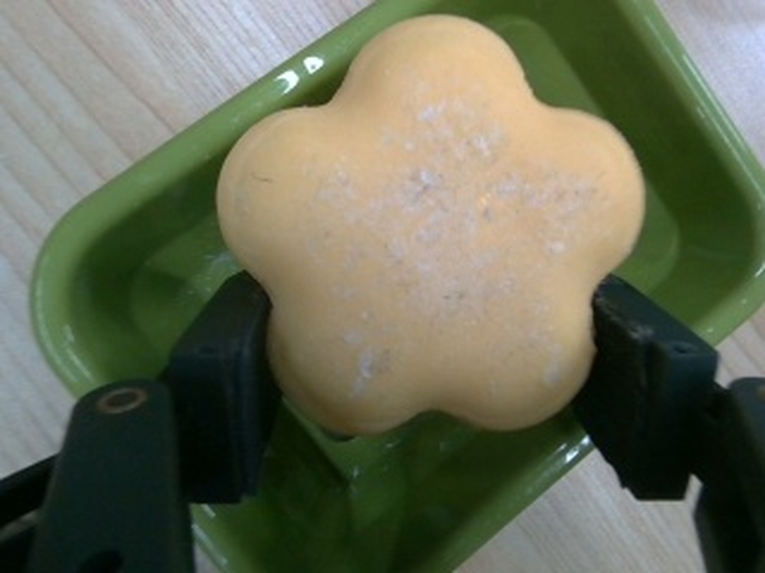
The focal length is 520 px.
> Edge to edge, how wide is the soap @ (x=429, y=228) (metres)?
Around 0.060m, I'd say.
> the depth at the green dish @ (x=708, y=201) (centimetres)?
Close to 11.3cm.
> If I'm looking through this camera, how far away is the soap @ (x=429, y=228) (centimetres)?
That's 6.9cm.
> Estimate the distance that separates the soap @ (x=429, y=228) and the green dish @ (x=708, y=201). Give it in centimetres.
Roughly 7.9cm.
